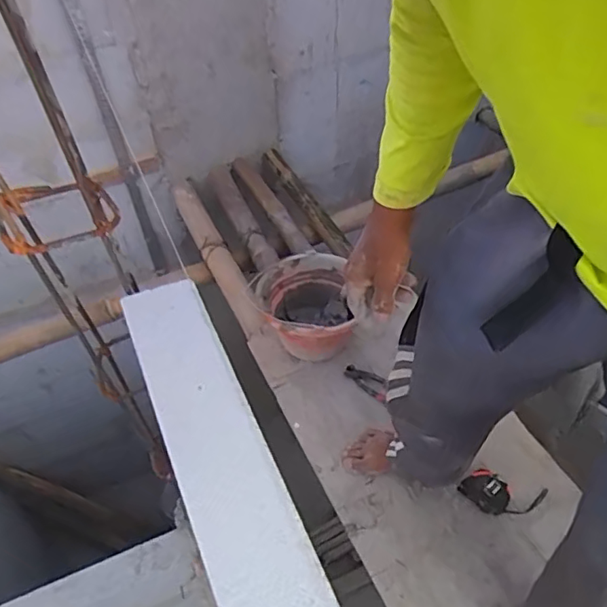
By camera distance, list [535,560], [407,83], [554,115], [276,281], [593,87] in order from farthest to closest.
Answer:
[276,281], [535,560], [407,83], [554,115], [593,87]

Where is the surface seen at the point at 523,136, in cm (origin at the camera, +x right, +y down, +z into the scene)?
(11.6, -8.8, 28.7)

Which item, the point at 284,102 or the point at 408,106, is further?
the point at 284,102

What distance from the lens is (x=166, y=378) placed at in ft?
1.554

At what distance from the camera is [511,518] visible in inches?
41.31

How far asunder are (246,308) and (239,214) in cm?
32.5

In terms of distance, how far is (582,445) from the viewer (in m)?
1.375

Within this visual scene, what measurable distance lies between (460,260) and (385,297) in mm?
88

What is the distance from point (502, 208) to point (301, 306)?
82.4cm

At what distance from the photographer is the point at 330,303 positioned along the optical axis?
1.316 m

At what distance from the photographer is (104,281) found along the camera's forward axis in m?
1.837

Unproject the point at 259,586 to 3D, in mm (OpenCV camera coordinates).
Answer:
(-30, 192, 369)

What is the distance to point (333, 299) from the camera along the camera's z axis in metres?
1.316

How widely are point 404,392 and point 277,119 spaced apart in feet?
4.220

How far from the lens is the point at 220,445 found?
43.8 cm

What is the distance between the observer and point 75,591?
112.7cm

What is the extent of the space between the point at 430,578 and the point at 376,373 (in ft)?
1.394

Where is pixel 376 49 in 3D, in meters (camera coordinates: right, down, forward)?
(0.226, -0.786, 1.686)

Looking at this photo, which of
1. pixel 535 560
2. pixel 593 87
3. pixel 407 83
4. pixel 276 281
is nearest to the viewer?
pixel 593 87

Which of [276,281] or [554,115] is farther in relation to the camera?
[276,281]

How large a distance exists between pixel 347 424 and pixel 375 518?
20.0 cm

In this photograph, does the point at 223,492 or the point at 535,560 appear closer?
the point at 223,492

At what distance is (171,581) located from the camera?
1.179 meters
